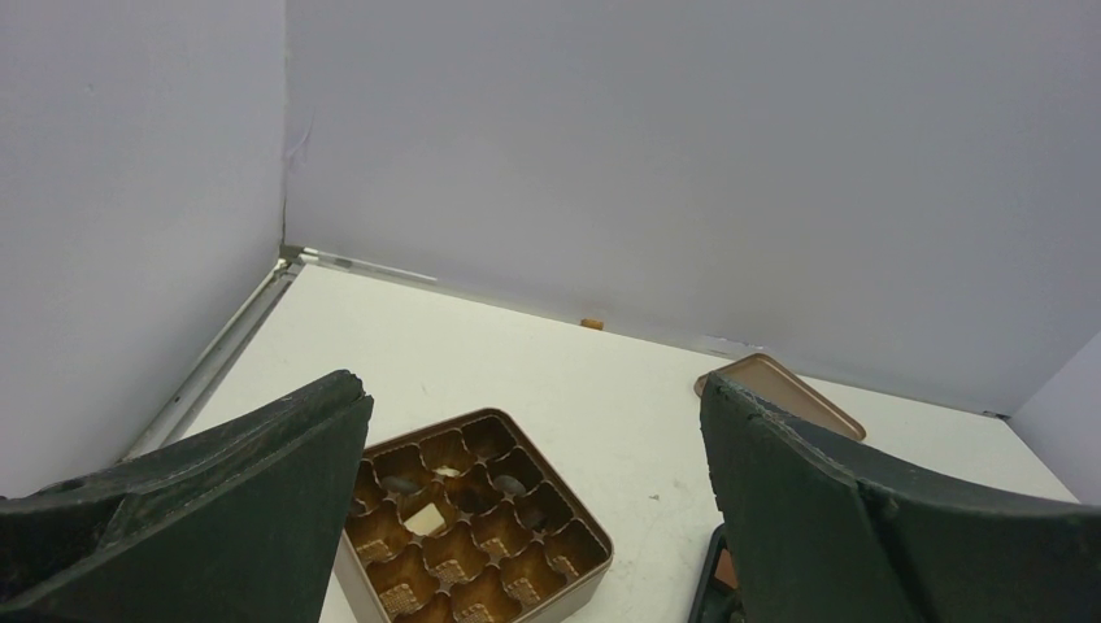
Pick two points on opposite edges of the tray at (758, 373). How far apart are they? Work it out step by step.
Real size ≈ 19.5 cm
Opposite edges: (736, 361), (865, 432)
Size in the image = sqrt((865 - 736)^2 + (432 - 361)^2) = 147 px
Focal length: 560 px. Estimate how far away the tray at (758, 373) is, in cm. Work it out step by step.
Distance from the camera = focal length * real size / size in the image = 560 * 19.5 / 147 = 74.3 cm
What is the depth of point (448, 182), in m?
0.726
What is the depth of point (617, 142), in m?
0.695
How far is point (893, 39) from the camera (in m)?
0.627
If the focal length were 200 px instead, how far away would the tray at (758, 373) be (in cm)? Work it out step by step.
Distance from the camera = focal length * real size / size in the image = 200 * 19.5 / 147 = 26.5 cm
